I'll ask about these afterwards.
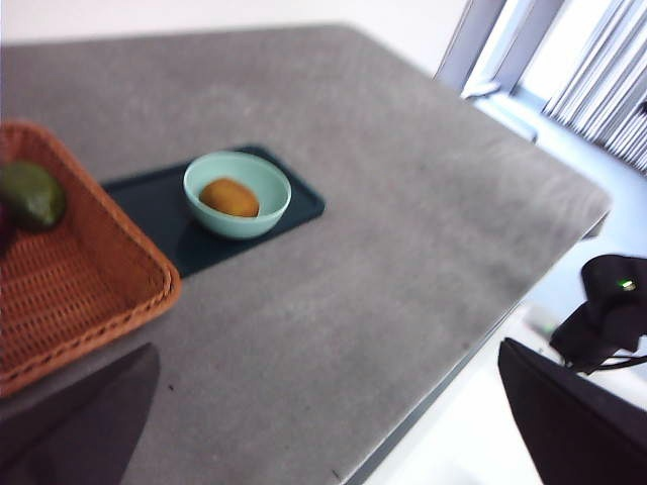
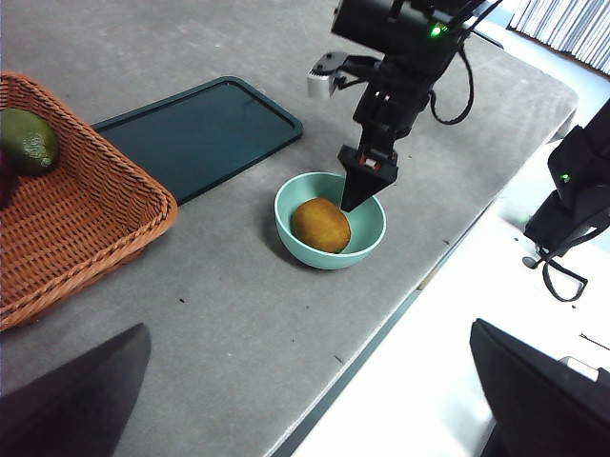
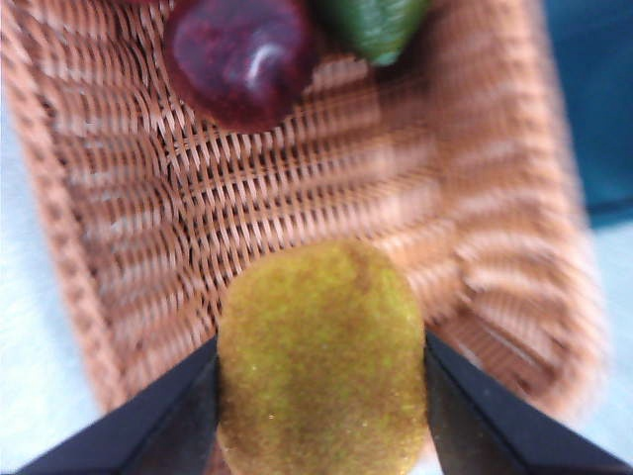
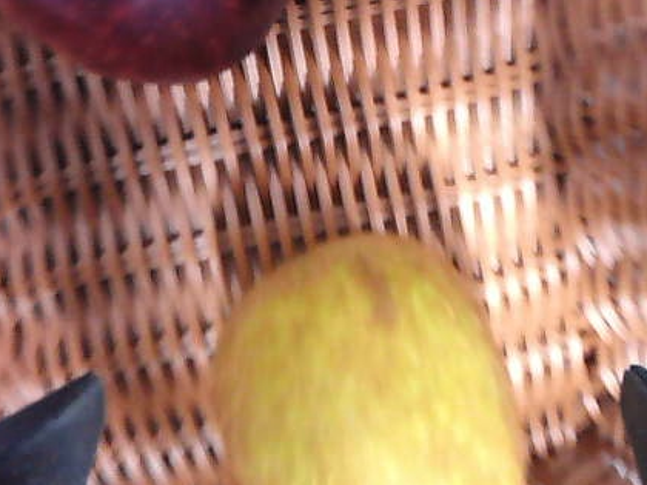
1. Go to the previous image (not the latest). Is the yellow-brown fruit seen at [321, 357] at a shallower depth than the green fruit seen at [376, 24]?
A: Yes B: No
A
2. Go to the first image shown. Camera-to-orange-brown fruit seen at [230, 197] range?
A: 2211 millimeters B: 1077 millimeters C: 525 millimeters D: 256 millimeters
C
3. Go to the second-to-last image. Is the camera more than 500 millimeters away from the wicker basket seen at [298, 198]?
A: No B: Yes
A
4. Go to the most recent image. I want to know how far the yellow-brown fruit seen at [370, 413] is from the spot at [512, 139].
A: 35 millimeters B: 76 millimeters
B
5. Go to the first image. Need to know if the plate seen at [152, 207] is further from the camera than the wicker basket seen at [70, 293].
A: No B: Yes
B
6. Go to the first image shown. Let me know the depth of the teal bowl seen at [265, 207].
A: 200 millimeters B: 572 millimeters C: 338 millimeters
B
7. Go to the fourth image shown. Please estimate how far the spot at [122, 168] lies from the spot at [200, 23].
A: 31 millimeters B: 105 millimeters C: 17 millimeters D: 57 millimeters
D
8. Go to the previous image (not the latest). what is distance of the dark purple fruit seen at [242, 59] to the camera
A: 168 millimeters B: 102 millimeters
A
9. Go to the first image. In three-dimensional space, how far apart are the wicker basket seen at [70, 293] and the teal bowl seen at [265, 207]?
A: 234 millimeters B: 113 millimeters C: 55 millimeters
A
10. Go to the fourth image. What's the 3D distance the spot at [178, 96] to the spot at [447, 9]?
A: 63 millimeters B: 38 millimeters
A
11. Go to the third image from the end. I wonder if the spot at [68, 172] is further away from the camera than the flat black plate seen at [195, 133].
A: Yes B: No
B
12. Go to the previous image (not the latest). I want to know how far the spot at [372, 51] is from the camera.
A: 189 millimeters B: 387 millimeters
A
